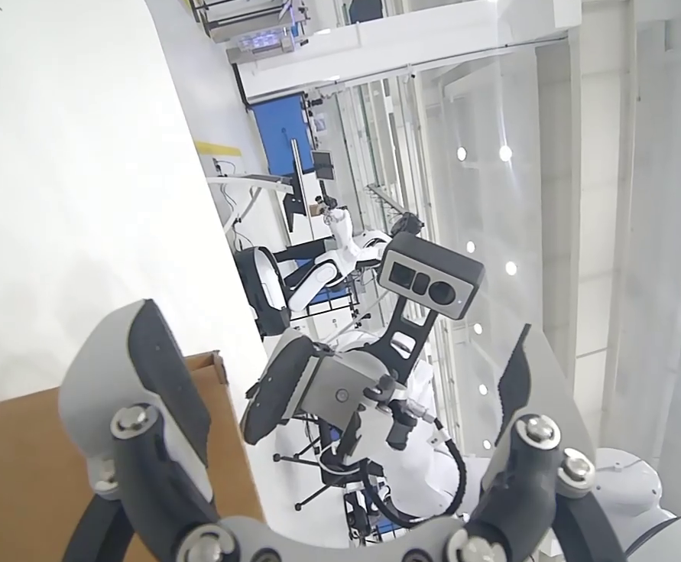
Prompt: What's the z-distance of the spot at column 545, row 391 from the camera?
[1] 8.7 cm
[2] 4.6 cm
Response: [1]

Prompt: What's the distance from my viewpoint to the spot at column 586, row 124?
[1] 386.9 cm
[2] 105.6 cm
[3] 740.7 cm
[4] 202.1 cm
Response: [1]

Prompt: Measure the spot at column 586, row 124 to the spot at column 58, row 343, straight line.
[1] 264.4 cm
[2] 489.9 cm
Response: [2]

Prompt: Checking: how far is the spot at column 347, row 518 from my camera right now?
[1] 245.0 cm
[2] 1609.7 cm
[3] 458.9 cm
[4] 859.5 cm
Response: [3]

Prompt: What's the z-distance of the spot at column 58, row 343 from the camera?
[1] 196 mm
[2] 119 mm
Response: [1]

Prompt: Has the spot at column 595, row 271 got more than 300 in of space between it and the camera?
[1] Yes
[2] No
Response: [2]

